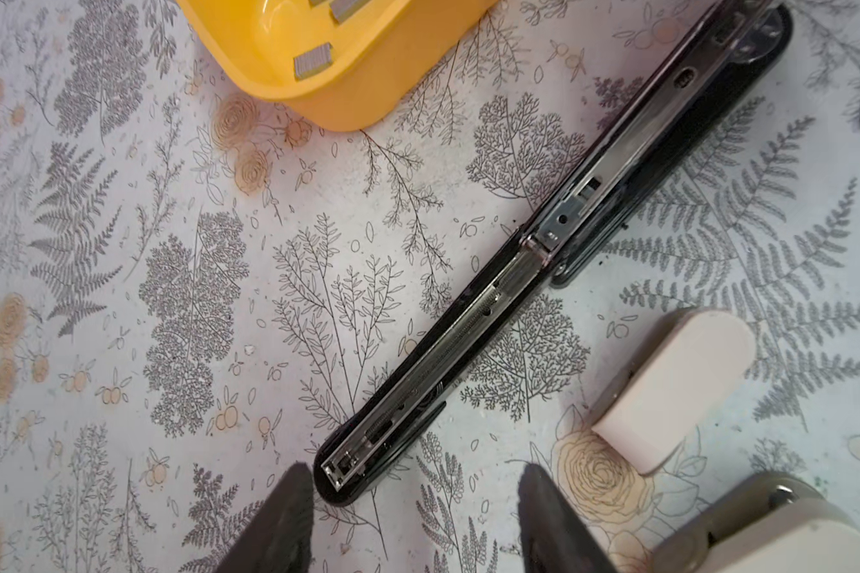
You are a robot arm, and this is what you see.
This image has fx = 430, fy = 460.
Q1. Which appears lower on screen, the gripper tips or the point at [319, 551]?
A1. the point at [319, 551]

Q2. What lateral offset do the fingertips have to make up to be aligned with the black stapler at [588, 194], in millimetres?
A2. 75 mm right

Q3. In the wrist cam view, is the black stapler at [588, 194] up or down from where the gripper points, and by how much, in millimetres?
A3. 20 mm up

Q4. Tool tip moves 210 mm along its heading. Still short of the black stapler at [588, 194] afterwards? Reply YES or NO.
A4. NO

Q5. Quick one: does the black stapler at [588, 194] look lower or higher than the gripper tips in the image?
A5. higher

